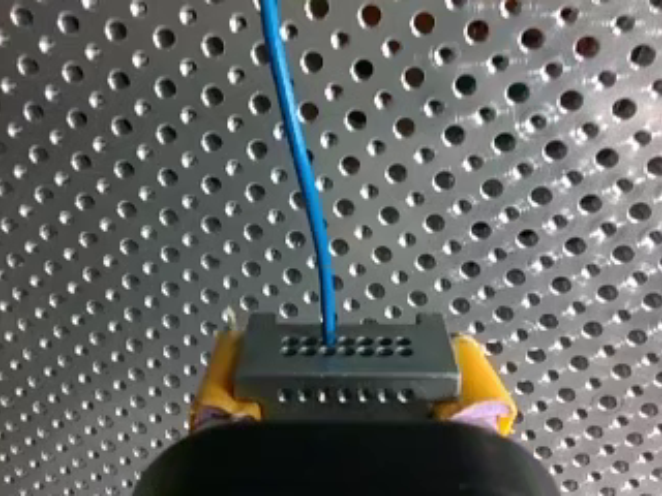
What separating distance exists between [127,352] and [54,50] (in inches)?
6.13

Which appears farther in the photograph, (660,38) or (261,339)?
(660,38)

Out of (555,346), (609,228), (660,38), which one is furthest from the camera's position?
(555,346)

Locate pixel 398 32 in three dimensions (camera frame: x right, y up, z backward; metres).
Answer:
(0.025, 0.082, -0.238)

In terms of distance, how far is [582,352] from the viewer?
29.2 centimetres

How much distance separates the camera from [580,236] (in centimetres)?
26.5

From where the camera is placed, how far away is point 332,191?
10.72 inches

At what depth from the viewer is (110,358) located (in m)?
0.339

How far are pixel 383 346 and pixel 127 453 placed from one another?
305 mm

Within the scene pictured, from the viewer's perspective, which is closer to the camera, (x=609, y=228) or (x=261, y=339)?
(x=261, y=339)

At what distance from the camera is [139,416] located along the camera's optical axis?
35.7 centimetres

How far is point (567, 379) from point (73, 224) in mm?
250

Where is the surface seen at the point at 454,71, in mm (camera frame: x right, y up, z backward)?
(47, 68, -242)

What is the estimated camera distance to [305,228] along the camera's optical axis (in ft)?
0.928

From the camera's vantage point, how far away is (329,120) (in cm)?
25.8

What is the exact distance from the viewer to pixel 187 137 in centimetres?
27.1

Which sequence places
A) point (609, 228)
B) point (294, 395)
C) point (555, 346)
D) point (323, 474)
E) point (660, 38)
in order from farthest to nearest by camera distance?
1. point (555, 346)
2. point (609, 228)
3. point (660, 38)
4. point (294, 395)
5. point (323, 474)

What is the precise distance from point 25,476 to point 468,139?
1.138ft

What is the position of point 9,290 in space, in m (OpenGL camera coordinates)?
(-0.167, -0.022, -0.326)

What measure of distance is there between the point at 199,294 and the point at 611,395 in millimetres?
208

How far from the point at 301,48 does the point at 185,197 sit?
0.285 feet

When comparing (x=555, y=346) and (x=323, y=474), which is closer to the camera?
(x=323, y=474)

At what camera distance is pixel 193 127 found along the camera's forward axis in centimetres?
26.8
